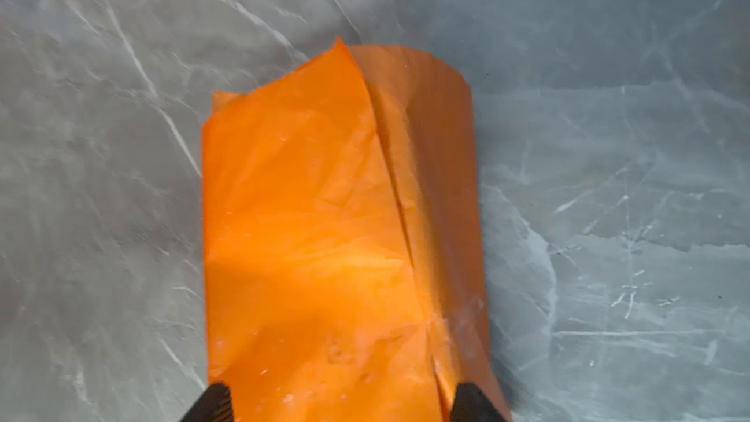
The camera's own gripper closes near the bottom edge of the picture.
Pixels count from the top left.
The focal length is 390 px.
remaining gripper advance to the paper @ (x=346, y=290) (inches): 3.0
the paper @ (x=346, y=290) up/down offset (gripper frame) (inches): down 1.3
